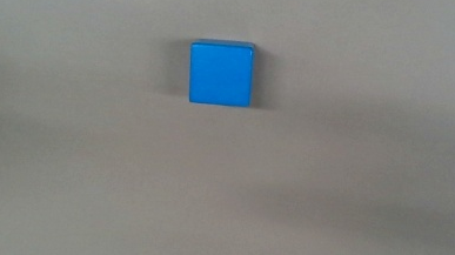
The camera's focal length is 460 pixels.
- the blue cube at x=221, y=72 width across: 5.0 cm
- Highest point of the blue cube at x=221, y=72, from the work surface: 4.9 cm
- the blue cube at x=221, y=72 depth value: 37.1 cm
